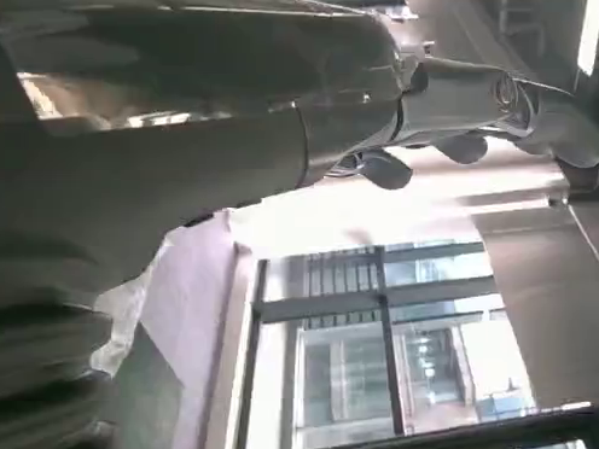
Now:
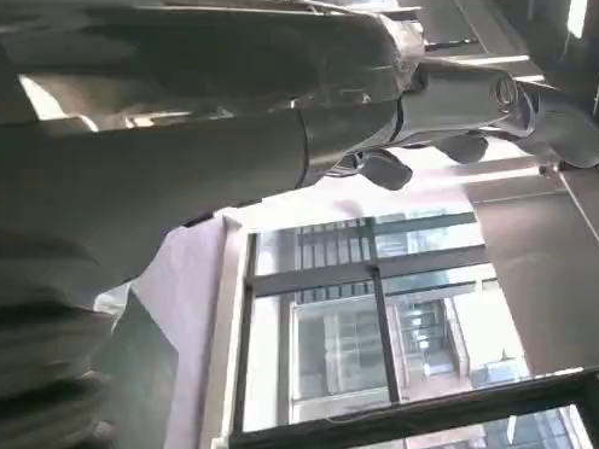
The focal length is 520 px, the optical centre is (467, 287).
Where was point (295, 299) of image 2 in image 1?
[302, 326]
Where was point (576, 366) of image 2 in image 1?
[584, 400]
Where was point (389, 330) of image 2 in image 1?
[395, 358]
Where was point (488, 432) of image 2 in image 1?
out of view
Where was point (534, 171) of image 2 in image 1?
[543, 203]
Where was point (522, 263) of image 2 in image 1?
[530, 294]
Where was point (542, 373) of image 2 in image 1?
[549, 407]
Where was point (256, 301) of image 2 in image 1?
[263, 327]
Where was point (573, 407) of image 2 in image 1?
[579, 442]
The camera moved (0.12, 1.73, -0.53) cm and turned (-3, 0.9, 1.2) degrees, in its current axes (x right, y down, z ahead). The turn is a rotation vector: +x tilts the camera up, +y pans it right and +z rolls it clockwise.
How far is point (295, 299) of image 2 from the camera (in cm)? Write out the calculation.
In image 1: (302, 326)
Lens distortion: small
Corrected for the turn = (302, 326) rotated by (3, -0.9, -1.2) degrees = (294, 302)
Disparity in y = 302 - 299 = 3 px, too small to triangulate
Depth by eye: about 370.0 cm
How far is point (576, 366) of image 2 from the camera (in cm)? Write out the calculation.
In image 1: (584, 400)
Lens distortion: small
Corrected for the turn = (584, 400) rotated by (3, -0.9, -1.2) degrees = (576, 369)
Disparity in y = 369 - 366 = 3 px, too small to triangulate
Depth by eye: about 301.2 cm
